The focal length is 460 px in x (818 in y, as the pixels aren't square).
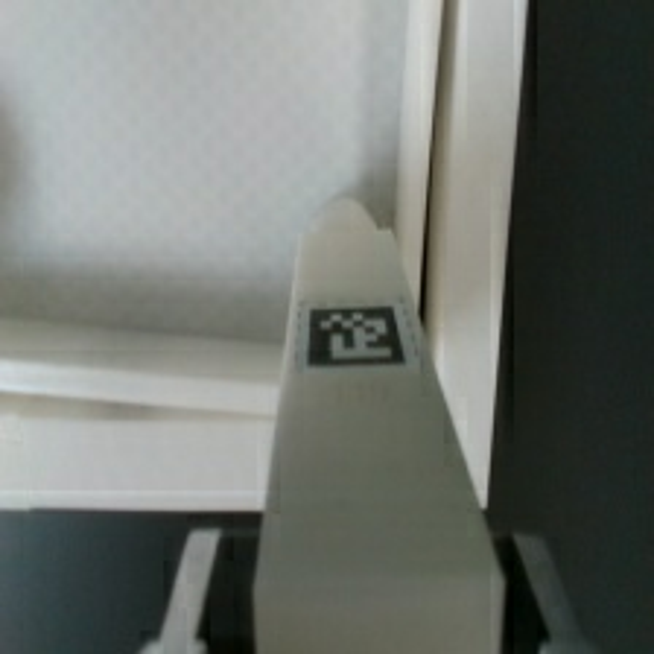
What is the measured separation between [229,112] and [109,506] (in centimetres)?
9.6

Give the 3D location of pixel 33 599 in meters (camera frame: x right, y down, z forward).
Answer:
(-0.137, 0.072, 0.212)

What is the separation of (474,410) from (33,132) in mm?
176

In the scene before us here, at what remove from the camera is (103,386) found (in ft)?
0.550

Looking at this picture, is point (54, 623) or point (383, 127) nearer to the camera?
point (383, 127)

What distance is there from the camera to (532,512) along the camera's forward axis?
8.20 inches

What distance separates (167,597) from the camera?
21.3cm

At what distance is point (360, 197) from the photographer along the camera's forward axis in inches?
7.20

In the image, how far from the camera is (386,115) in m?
0.178

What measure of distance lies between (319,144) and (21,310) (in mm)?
127

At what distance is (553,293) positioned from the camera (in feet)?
0.627

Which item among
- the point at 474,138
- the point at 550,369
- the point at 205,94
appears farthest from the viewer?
the point at 550,369

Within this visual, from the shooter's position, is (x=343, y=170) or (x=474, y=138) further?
(x=343, y=170)

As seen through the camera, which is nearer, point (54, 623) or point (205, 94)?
point (205, 94)

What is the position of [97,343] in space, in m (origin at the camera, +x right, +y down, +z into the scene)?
(-0.091, 0.005, 0.180)

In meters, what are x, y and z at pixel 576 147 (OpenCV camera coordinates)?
(0.096, -0.038, 0.181)

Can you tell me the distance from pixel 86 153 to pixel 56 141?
11 mm

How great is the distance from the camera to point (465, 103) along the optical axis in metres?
0.153

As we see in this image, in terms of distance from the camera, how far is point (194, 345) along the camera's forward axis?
0.608 feet

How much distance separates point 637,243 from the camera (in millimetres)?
188

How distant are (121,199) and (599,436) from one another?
20.9cm

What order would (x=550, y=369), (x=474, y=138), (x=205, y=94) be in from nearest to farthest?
(x=474, y=138), (x=205, y=94), (x=550, y=369)

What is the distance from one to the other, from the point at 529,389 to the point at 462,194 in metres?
0.070
